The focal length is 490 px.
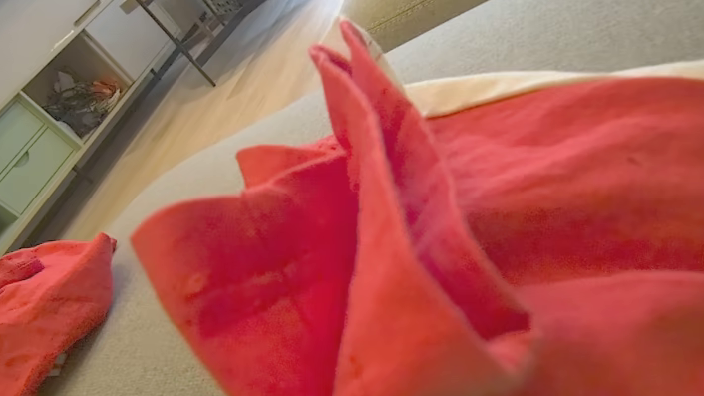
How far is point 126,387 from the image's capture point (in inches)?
10.31

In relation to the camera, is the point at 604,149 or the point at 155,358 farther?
the point at 155,358

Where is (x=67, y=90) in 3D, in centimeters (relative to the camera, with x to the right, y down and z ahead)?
(-147.8, -55.7, 255.3)

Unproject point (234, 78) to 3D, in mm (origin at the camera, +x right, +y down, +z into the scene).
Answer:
(-499, -502, 2135)

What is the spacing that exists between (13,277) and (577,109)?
0.39 metres

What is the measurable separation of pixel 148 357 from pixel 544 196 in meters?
0.24

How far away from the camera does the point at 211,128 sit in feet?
6.14

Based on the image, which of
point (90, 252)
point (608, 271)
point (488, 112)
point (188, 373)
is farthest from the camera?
point (90, 252)

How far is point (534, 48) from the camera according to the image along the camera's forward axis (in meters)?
0.25

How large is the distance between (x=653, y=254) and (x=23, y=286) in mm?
379

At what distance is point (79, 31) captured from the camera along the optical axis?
2.38m

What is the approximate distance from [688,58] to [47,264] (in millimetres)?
429

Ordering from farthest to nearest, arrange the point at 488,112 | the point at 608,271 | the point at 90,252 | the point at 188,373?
1. the point at 90,252
2. the point at 188,373
3. the point at 488,112
4. the point at 608,271

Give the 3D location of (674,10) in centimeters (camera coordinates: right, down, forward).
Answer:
(13.2, -7.6, 21.2)

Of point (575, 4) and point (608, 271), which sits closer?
point (608, 271)

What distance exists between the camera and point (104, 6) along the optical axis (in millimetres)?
2528

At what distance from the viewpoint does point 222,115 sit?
6.271ft

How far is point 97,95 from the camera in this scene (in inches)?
100.39

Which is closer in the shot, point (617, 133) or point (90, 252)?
point (617, 133)

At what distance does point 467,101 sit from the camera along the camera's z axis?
0.16m

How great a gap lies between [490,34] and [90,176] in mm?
2665

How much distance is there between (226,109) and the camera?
1.93 m

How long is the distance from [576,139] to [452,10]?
1.483 feet
